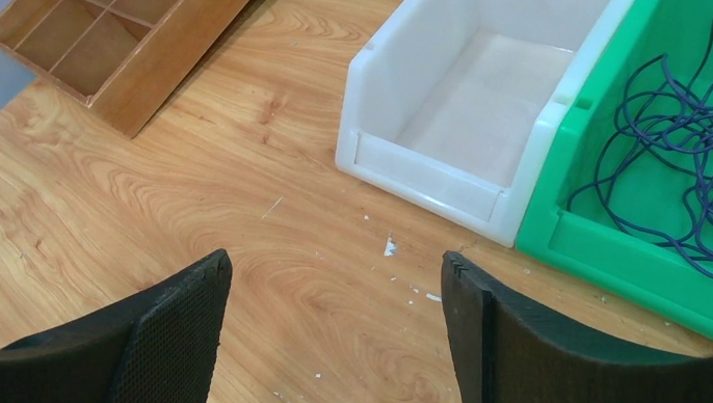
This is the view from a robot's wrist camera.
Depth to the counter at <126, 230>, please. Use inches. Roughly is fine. 14 inches from the camera.
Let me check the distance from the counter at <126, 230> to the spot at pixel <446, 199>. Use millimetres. 251 millimetres or so.
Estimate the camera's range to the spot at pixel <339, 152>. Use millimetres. Looks like 282 millimetres.
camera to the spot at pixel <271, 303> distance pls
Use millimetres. Around 281 millimetres.
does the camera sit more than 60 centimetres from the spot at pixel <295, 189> No
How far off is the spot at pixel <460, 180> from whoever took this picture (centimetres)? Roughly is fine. The camera is 24 centimetres from the spot at pixel <460, 180>.
